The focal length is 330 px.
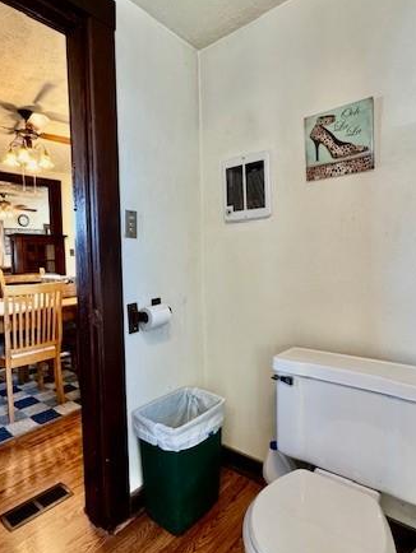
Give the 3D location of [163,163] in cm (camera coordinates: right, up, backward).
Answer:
(-22, 55, -157)

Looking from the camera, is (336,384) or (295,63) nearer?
(336,384)

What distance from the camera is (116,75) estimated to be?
1330mm

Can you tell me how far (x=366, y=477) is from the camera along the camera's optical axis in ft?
3.80

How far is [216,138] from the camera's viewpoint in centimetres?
170

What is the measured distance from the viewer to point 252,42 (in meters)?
1.55

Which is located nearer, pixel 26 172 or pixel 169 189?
pixel 169 189

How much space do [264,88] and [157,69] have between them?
0.51m

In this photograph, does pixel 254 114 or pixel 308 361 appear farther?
pixel 254 114

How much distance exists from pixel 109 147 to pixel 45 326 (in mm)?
1709

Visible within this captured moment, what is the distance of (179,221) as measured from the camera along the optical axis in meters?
1.66

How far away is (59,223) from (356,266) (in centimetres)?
517

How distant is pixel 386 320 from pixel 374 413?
0.35 metres

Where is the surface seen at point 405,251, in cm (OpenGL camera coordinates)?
(72, 9, -122)

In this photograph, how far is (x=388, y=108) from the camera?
4.01 feet

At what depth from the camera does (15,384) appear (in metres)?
3.01

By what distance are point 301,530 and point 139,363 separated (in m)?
0.86

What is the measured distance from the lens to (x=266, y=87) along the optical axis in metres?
1.52

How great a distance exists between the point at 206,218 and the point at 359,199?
0.77 meters

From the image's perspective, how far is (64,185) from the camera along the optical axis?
5427 mm

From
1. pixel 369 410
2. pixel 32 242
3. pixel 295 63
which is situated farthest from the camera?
pixel 32 242

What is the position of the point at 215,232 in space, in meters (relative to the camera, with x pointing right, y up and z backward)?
(0.03, 0.24, -1.75)

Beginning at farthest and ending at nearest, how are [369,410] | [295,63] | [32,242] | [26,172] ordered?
1. [32,242]
2. [26,172]
3. [295,63]
4. [369,410]
